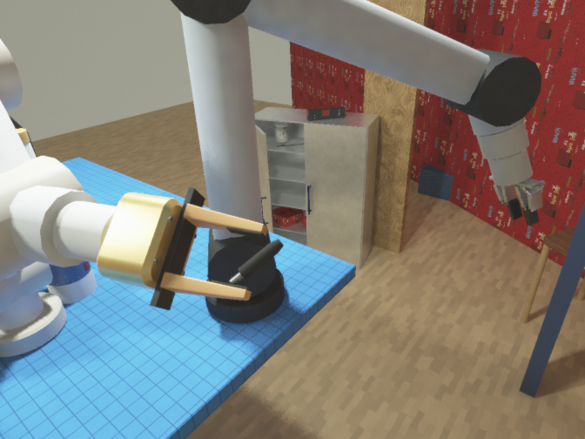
How far from the camera would you say pixel (210, 247) is? I need it in meters.

0.63 m.

How far from the camera would you say pixel (492, 192) is? I need it in meters.

2.61 m.

How far from the camera would you say the plug at pixel (258, 260) is? I need it in meters.

0.31 m.

How far from the camera would you say pixel (124, 419) is? I need it in meters.

0.51 m.

How far from the camera would you say pixel (25, 350) is? I need it in meters.

0.61 m.

How far from the camera would you say pixel (422, 239) is? I need it in meters.

2.56 m.

Does pixel (454, 291) fall at a range of less than 5 m from the camera? Yes or no?

Yes.

